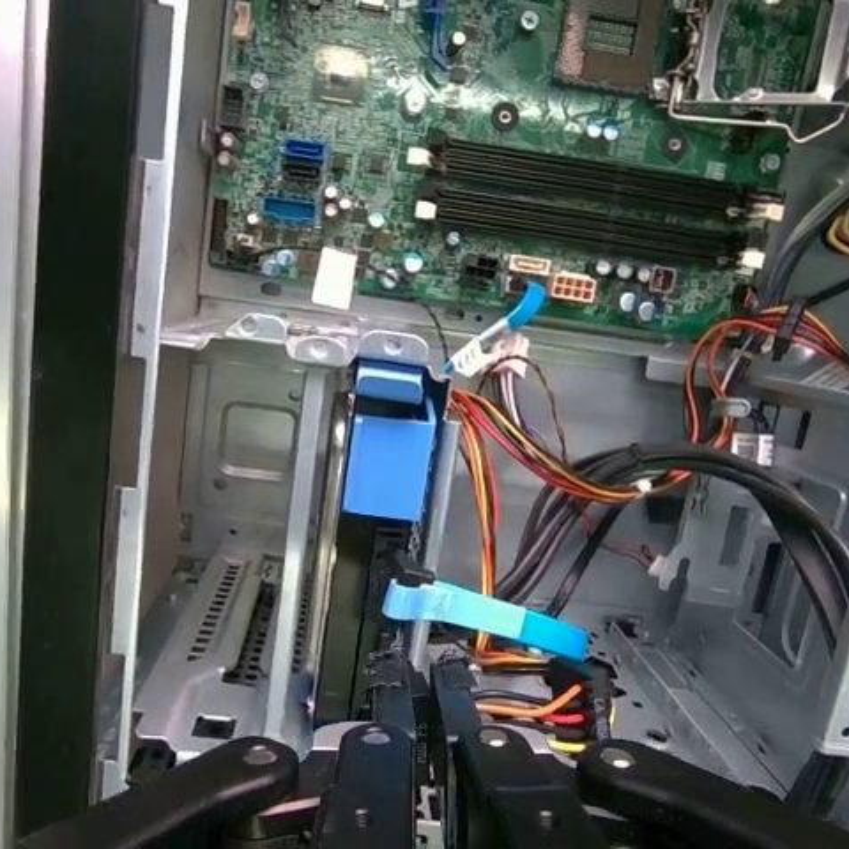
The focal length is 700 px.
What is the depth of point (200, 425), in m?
0.34
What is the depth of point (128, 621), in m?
0.18
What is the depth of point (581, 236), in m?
0.31
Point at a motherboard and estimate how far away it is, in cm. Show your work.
Pixel: (473, 151)
Edges: (218, 115), (778, 182)
Apparent size = √((778 - 218)² + (182 - 115)²) = 564 px
Actual size ≈ 25.3 cm
Depth = focal length × actual size / apparent size = 700 × 25.3 / 564 = 31.4 cm
